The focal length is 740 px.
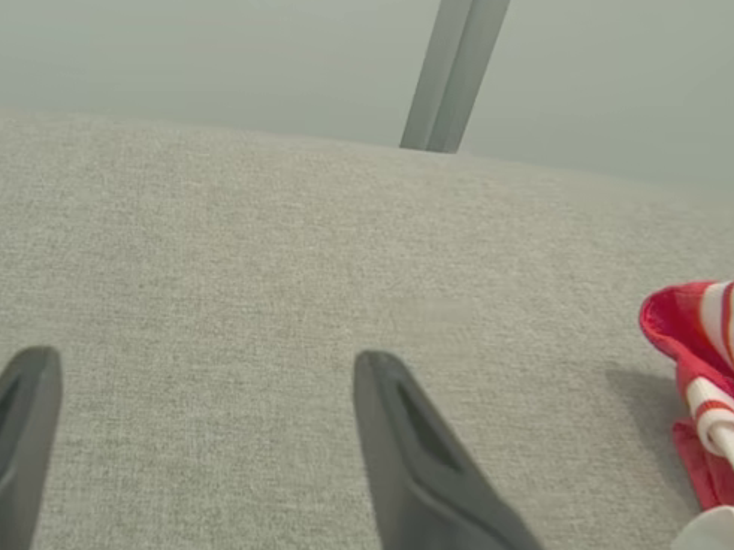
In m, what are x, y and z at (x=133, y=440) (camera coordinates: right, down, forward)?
(-0.071, 0.051, 0.214)

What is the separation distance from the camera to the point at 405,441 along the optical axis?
87mm

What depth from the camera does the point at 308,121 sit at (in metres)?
0.79

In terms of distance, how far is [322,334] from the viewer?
0.28 metres

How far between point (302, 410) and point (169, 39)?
0.57 m

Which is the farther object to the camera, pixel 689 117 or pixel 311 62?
pixel 689 117

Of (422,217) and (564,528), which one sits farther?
(422,217)

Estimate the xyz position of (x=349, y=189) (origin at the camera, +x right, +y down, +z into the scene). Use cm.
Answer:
(-1.0, -4.7, 40.6)

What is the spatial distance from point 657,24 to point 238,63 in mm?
425

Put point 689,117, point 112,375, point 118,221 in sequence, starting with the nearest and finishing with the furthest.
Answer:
point 112,375 < point 118,221 < point 689,117

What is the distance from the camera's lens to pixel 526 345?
30.8cm

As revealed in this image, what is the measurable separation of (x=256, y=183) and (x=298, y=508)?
215 millimetres

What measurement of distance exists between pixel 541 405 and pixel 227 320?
11.7 centimetres

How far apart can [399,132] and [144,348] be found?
0.61 meters

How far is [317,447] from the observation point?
233mm

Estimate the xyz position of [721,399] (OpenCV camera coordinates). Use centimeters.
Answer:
(11.0, 4.0, 25.8)

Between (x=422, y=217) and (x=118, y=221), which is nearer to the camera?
(x=118, y=221)

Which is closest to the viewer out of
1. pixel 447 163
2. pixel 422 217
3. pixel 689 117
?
pixel 422 217

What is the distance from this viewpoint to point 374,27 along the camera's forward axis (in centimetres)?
76.0

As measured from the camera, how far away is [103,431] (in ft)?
0.70

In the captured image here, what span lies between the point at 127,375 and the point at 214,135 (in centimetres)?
24.2

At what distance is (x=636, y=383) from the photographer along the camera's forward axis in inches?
11.96

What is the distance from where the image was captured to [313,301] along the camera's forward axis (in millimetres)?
298
